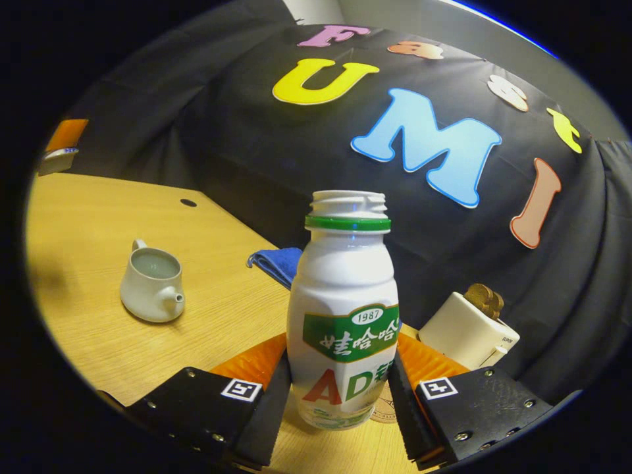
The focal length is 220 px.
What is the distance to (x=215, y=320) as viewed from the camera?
0.24 metres

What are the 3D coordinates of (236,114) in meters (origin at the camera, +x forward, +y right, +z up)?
(0.552, -0.276, 0.456)

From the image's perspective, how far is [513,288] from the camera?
1.184 ft

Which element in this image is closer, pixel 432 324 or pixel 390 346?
pixel 390 346

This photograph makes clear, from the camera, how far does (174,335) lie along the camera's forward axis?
17.6 cm

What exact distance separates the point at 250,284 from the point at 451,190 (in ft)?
1.59

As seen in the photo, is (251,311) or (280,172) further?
(280,172)

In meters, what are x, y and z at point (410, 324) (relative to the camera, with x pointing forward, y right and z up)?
(0.463, 0.240, -0.258)

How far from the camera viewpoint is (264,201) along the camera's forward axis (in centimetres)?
55.7

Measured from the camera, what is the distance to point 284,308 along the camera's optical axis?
349 millimetres

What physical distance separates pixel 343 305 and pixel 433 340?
40.4 cm

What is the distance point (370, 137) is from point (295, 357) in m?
0.51

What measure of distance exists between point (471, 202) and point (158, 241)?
0.68m

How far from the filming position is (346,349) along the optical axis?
7.1 centimetres

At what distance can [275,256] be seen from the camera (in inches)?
17.85

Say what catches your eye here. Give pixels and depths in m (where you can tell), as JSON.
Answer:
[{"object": "tabletop", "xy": [94, 322]}, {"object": "folded blue cloth", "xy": [276, 263], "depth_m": 0.434}, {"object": "teapot", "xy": [151, 282]}, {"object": "water bottle", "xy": [343, 310]}, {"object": "white toaster", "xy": [468, 320], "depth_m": 0.269}, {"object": "round coaster", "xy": [385, 409]}]

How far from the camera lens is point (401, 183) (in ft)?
1.42

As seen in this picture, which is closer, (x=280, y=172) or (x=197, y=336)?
(x=197, y=336)
